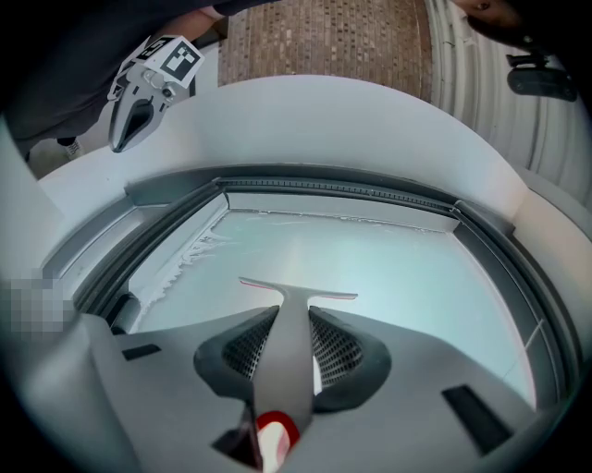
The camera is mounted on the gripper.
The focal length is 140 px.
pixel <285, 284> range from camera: 19.8 cm.
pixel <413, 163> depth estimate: 31.8 cm.
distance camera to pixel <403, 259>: 24.1 cm.
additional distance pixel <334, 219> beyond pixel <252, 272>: 14.4 cm.
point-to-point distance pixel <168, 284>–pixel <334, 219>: 38.1 cm.
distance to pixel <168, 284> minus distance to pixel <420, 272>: -3.3 cm.
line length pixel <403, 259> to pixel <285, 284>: 24.1 cm.
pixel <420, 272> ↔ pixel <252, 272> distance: 30.8 cm.
